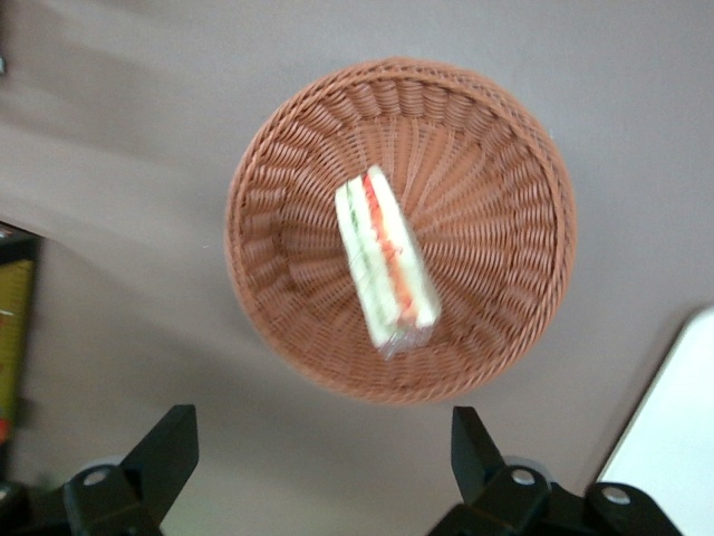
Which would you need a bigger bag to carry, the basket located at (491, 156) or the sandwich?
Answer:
the basket
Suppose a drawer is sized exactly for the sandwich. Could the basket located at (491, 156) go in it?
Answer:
no
